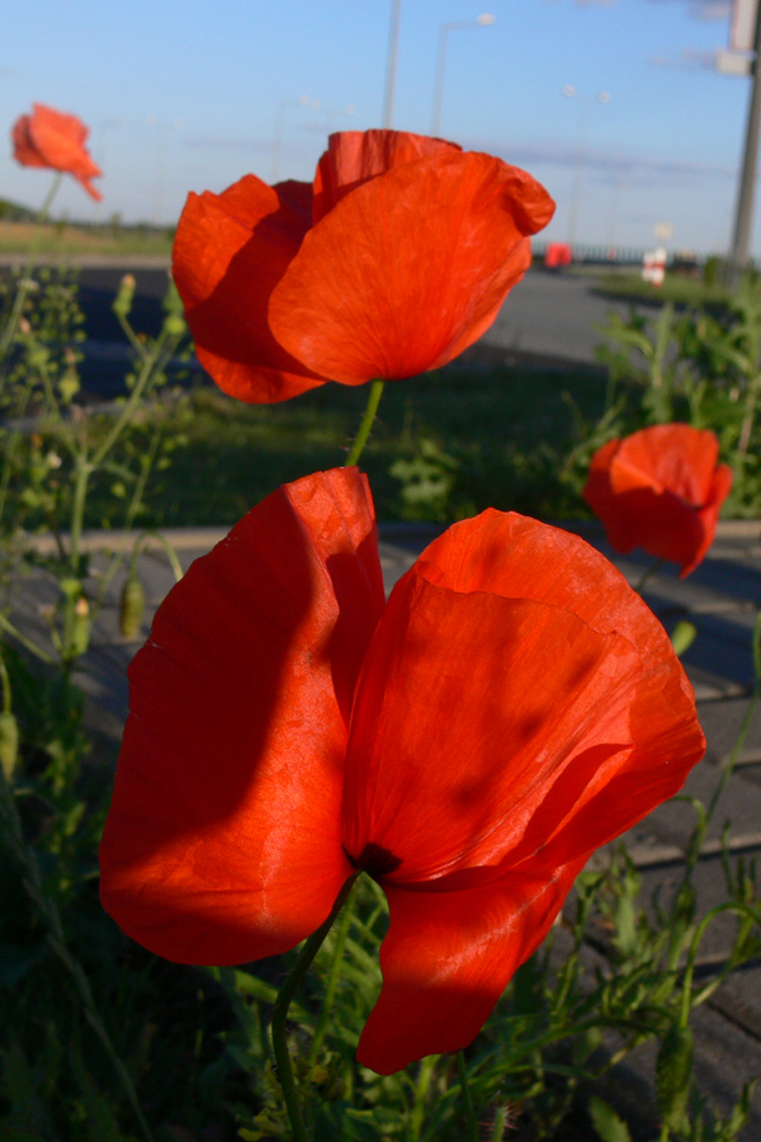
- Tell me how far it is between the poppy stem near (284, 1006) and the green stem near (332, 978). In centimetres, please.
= 3.5
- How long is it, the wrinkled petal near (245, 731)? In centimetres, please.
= 6.1
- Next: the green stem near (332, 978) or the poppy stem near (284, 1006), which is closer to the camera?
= poppy stem
